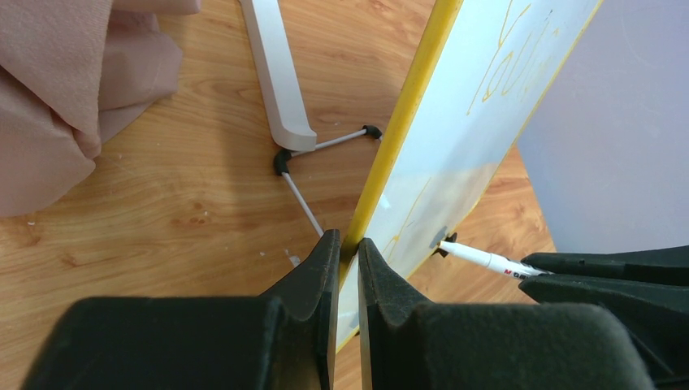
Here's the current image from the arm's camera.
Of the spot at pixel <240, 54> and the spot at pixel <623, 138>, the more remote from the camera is the spot at pixel <623, 138>.
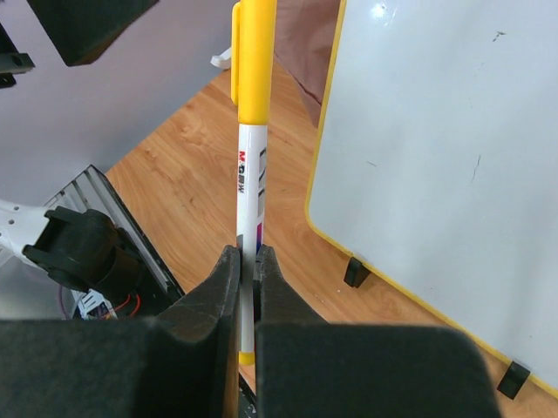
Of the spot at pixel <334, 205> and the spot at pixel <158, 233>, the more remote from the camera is the spot at pixel <158, 233>.
